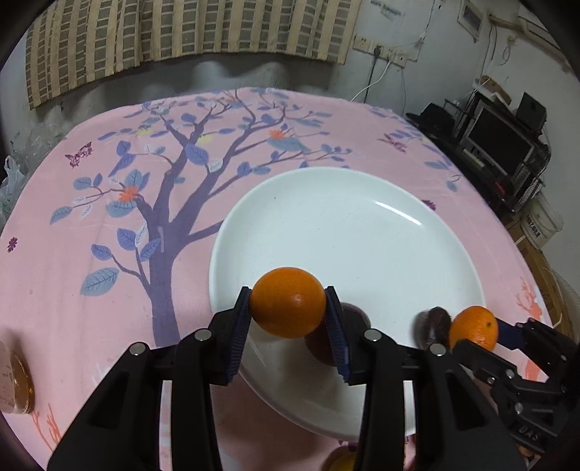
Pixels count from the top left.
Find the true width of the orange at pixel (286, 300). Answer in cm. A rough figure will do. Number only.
4
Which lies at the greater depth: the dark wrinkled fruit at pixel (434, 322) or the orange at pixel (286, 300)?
dark wrinkled fruit
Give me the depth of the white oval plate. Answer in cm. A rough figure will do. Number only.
22
